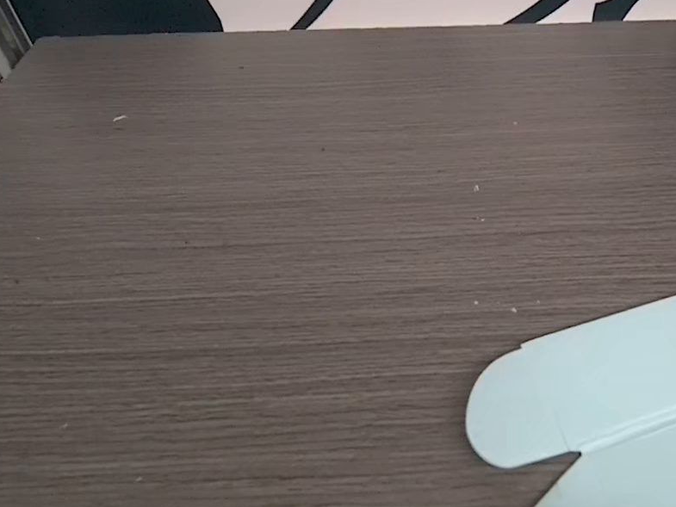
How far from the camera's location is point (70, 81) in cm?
39.4

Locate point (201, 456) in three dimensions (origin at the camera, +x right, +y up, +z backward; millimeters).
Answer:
(-43, -63, -194)

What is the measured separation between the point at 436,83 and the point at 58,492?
0.266 metres

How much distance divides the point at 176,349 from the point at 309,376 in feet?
0.178

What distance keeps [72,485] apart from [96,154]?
0.185 metres

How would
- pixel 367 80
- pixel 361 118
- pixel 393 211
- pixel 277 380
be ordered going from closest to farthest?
1. pixel 277 380
2. pixel 393 211
3. pixel 361 118
4. pixel 367 80

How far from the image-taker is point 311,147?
31.5 cm

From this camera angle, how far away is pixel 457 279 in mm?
233

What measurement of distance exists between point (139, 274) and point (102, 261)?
0.064ft

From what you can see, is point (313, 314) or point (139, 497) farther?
point (313, 314)

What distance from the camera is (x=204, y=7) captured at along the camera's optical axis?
44.6 centimetres

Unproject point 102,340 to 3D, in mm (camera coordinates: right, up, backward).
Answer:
(-88, -33, -239)

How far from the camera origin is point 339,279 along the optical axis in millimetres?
243

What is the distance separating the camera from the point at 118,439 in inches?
8.07

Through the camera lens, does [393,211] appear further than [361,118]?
No

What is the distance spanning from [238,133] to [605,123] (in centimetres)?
19.4

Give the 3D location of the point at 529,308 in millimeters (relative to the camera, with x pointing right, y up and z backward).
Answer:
(75, -20, -215)

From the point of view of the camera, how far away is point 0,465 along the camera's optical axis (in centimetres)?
20.6

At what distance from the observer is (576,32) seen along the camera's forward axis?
36.6 centimetres

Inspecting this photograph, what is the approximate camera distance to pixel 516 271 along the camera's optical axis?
9.04 inches

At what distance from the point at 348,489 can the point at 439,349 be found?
0.060m

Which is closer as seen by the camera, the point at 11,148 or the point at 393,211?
the point at 393,211

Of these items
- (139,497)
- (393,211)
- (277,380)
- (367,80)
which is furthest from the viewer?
(367,80)
